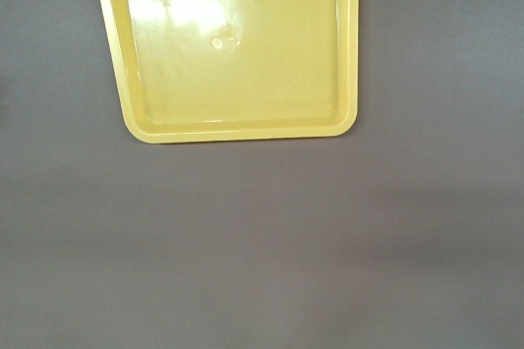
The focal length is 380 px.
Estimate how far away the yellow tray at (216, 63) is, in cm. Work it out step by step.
Physical span ~ 33.5 cm
Opposite edges: (113, 64), (357, 64)
Span in pixels = 357 - 113 = 244 px
Depth = focal length * physical span / span in pixels = 380 * 33.5 / 244 = 52.2 cm
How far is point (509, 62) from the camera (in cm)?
55.9
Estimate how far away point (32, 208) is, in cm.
60.6
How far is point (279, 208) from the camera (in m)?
0.62
